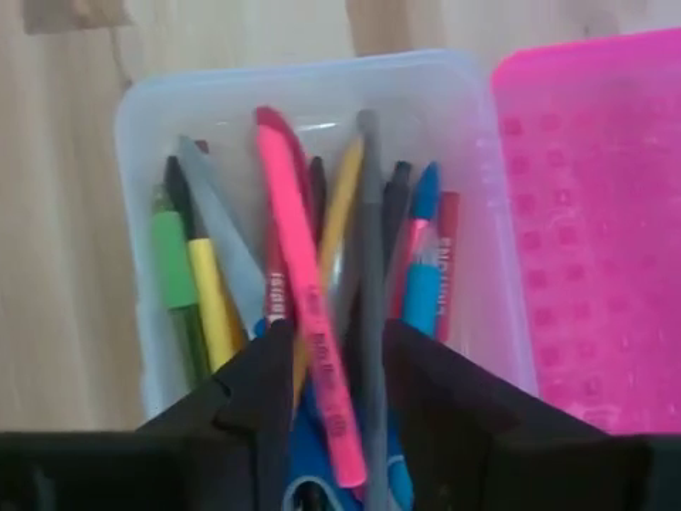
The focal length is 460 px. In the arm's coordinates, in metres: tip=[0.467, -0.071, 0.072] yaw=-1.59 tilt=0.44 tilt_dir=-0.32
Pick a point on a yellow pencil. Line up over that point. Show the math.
Yellow pencil: pixel (348, 171)
Spot straight below the gripper: (303, 320)
Gap right in the picture ≈ 0.019 m
Gap up in the picture ≈ 0.056 m
Picture right, in the arm's axes = (cos(yaw), sin(yaw)) = (cos(-1.59), sin(-1.59)) = (-0.019, -1.000)
Picture up, in the arm's axes = (-sin(yaw), cos(yaw)) = (1.000, -0.019)
Move = gap right × picture right + gap up × picture up = 0.019 × (-0.019, -1.000) + 0.056 × (1.000, -0.019) = (0.056, -0.020) m
Goal = tip + move = (0.467, -0.071) + (0.056, -0.020) = (0.523, -0.091) m
Distance to move = √(0.056² + (-0.020)²) = 0.059 m
Already lined up (within 0.02 m)? 0.059 ≥ 0.02, so no
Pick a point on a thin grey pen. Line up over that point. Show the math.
Thin grey pen: pixel (244, 278)
Spot straight below the gripper: (303, 320)
Gap right in the picture ≈ -0.020 m
Gap up in the picture ≈ 0.014 m
Picture right, in the arm's axes = (cos(yaw), sin(yaw)) = (cos(-1.59), sin(-1.59)) = (-0.019, -1.000)
Picture up, in the arm's axes = (-sin(yaw), cos(yaw)) = (1.000, -0.019)
Move = gap right × picture right + gap up × picture up = -0.020 × (-0.019, -1.000) + 0.014 × (1.000, -0.019) = (0.014, 0.020) m
Goal = tip + move = (0.467, -0.071) + (0.014, 0.020) = (0.481, -0.051) m
Distance to move = √(0.014² + 0.020²) = 0.024 m
Already lined up (within 0.02 m)? 0.024 ≥ 0.02, so no
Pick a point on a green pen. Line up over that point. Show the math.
Green pen: pixel (169, 240)
Spot straight below the gripper: (303, 320)
Gap right in the picture ≈ -0.047 m
Gap up in the picture ≈ 0.027 m
Picture right, in the arm's axes = (cos(yaw), sin(yaw)) = (cos(-1.59), sin(-1.59)) = (-0.019, -1.000)
Picture up, in the arm's axes = (-sin(yaw), cos(yaw)) = (1.000, -0.019)
Move = gap right × picture right + gap up × picture up = -0.047 × (-0.019, -1.000) + 0.027 × (1.000, -0.019) = (0.028, 0.046) m
Goal = tip + move = (0.467, -0.071) + (0.028, 0.046) = (0.495, -0.025) m
Distance to move = √(0.028² + 0.046²) = 0.054 m
Already lined up (within 0.02 m)? 0.054 ≥ 0.02, so no
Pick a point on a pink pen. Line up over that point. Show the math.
Pink pen: pixel (295, 234)
Spot straight below the gripper: (303, 320)
Gap right in the picture ≈ -0.003 m
Gap up in the picture ≈ 0.030 m
Picture right, in the arm's axes = (cos(yaw), sin(yaw)) = (cos(-1.59), sin(-1.59)) = (-0.019, -1.000)
Picture up, in the arm's axes = (-sin(yaw), cos(yaw)) = (1.000, -0.019)
Move = gap right × picture right + gap up × picture up = -0.003 × (-0.019, -1.000) + 0.030 × (1.000, -0.019) = (0.030, 0.002) m
Goal = tip + move = (0.467, -0.071) + (0.030, 0.002) = (0.497, -0.069) m
Distance to move = √(0.030² + 0.002²) = 0.030 m
Already lined up (within 0.02 m)? 0.030 ≥ 0.02, so no
